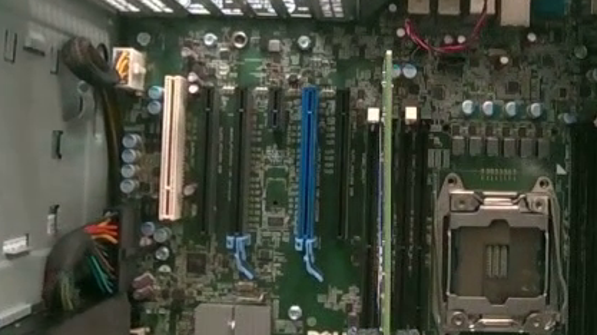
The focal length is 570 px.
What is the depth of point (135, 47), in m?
0.35
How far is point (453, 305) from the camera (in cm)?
33.6
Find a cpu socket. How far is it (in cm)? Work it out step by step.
Location: (497, 248)
Edge pixels: (498, 330), (500, 191)
Span in pixels = sqrt((500 - 498)^2 + (330 - 191)^2) = 139 px
Physical span ≈ 8.3 cm
Depth = focal length * physical span / span in pixels = 570 * 8.3 / 139 = 34.0 cm
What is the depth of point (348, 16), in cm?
33.7
